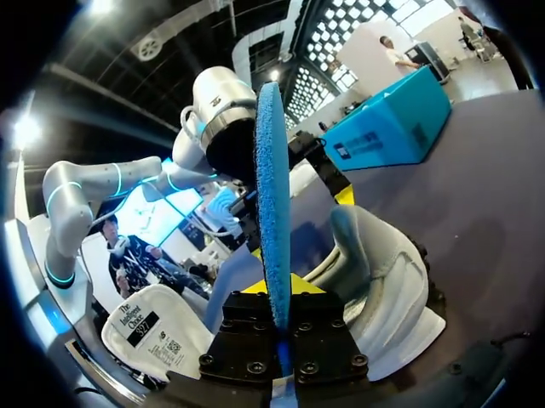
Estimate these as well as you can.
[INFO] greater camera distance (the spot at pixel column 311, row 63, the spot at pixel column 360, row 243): The spot at pixel column 311, row 63.
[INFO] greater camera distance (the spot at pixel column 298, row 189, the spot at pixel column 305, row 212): The spot at pixel column 298, row 189.
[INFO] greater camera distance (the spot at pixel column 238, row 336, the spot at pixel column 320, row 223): The spot at pixel column 320, row 223.
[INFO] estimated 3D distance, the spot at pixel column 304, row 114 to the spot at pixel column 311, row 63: 2471 mm.
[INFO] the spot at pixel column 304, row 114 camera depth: 7164 mm.
